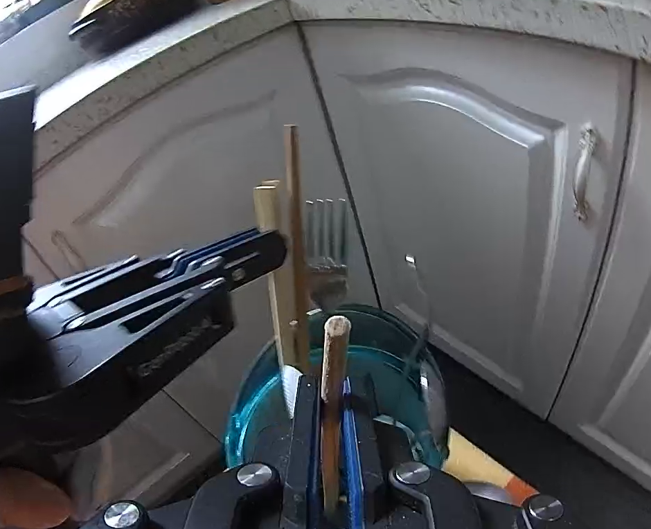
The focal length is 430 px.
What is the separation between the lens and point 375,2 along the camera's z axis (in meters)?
0.395

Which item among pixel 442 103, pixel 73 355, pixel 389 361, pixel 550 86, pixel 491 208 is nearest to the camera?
pixel 73 355

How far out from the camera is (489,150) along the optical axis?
44.4 centimetres

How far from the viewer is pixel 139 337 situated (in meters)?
0.110

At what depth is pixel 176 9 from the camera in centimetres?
68.7

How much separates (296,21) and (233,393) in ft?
2.165

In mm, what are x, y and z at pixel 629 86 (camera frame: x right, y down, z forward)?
(250, -149, 264)

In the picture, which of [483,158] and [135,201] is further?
[135,201]

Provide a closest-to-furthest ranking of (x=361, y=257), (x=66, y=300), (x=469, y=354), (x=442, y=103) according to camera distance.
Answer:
(x=66, y=300)
(x=442, y=103)
(x=469, y=354)
(x=361, y=257)

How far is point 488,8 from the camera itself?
0.305 metres

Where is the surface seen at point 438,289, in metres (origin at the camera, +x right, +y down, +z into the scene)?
(0.197, 0.043, 0.726)

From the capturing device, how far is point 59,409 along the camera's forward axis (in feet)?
0.297

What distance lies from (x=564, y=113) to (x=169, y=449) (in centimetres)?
82.6

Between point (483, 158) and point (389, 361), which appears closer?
point (389, 361)

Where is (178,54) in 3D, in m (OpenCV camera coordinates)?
(-0.173, -0.250, 0.441)

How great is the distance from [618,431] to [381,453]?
26.19 inches

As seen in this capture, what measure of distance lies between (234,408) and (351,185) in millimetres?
565

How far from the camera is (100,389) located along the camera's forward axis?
0.099 meters

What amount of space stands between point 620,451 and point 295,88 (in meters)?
0.782

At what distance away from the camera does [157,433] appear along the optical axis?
0.696 meters

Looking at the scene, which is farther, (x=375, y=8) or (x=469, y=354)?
(x=469, y=354)

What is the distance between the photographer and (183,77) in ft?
1.563

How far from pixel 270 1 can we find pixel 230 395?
676 millimetres
